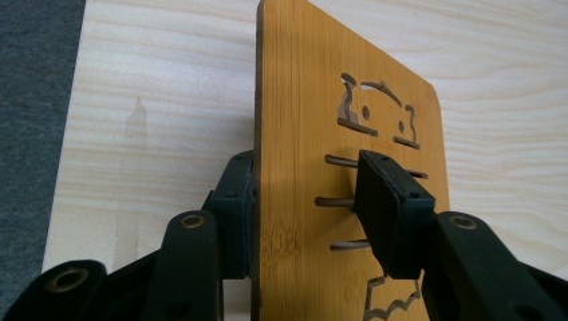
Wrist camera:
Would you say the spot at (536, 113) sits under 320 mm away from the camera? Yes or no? Yes
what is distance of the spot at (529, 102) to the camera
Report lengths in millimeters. 207 mm
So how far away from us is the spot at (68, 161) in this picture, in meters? 0.132 m
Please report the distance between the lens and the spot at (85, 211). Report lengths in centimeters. 13.0 cm
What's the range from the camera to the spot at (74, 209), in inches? 5.1 in
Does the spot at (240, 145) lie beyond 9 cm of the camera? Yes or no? Yes
